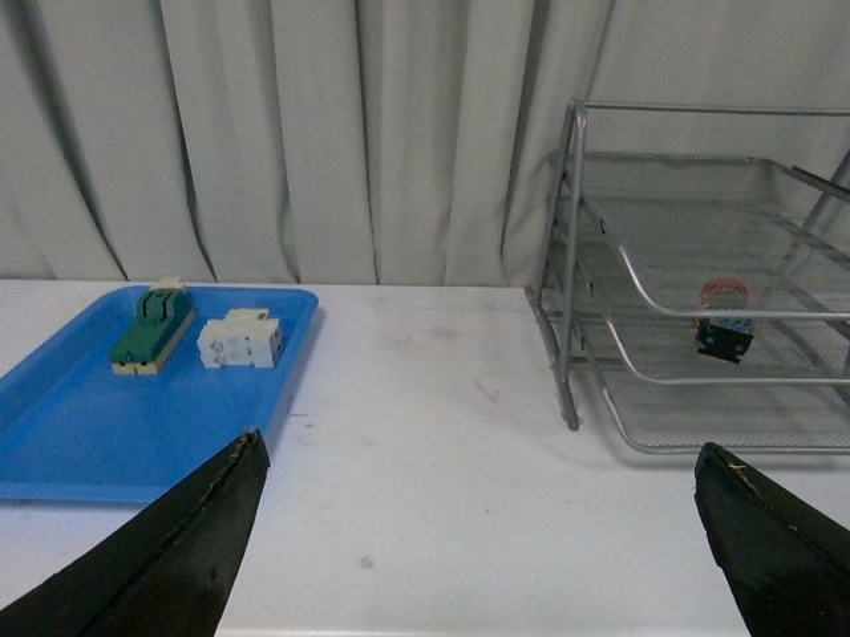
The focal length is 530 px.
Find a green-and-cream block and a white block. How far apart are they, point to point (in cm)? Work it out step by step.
Green-and-cream block: pixel (150, 329), depth ≈ 58.5 cm
White block: pixel (239, 339), depth ≈ 56.0 cm
Offset across the image ≈ 10.9 cm
Depth offset = 58.5 - 56.0 = 2.5 cm
Straight-line distance = sqrt(offset across the image^2 + depth offset^2) = sqrt(10.9^2 + 2.5^2) = 11.2 cm
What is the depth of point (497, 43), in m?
0.560
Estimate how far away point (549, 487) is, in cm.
43.9
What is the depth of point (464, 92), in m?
0.591
